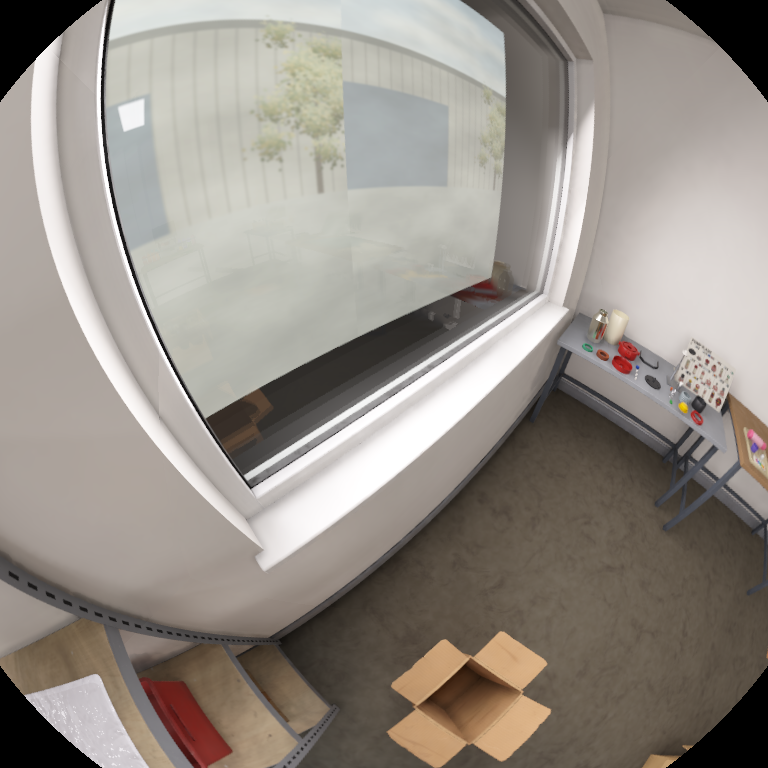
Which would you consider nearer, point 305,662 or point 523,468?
point 305,662

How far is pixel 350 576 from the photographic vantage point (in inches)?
39.99

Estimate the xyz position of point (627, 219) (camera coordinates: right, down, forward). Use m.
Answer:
(1.504, -1.016, 1.107)

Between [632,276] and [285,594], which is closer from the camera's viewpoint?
[285,594]

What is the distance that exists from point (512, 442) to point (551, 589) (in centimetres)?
97.5

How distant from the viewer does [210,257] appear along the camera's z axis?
5.036 ft

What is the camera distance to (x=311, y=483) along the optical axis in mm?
618

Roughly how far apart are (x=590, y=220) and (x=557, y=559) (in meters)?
1.830

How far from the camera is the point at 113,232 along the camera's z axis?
0.173 m

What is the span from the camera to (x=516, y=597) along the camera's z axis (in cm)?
101.4

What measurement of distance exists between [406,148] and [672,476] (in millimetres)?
3420

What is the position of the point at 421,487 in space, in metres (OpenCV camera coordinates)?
(0.134, 0.369, 0.972)

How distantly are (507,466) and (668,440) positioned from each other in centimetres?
139.8

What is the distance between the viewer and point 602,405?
1.825 meters

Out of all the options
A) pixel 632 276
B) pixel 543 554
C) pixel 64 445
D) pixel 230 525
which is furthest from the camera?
pixel 632 276

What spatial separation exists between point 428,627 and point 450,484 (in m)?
0.710

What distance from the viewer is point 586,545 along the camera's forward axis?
1.144 meters

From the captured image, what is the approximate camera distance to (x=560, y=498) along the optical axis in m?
1.394

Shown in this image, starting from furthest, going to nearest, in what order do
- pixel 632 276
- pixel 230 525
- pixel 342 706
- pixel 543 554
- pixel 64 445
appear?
pixel 632 276 → pixel 543 554 → pixel 342 706 → pixel 230 525 → pixel 64 445

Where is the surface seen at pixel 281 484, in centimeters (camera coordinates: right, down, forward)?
(-22.1, 21.7, 56.6)

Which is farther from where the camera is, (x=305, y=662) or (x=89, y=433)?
(x=305, y=662)

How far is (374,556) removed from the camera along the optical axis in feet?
3.526

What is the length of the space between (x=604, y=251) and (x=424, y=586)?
221.9 centimetres
